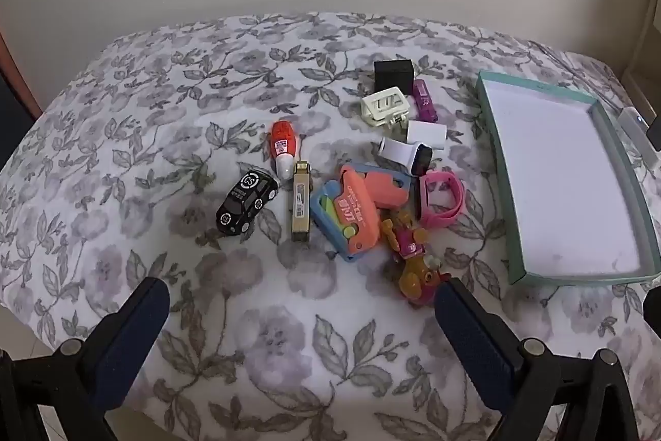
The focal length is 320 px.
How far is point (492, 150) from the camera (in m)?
0.320
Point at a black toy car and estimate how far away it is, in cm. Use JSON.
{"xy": [256, 186], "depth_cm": 30.2}
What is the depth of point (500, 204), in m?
0.280
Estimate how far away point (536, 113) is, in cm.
34.1
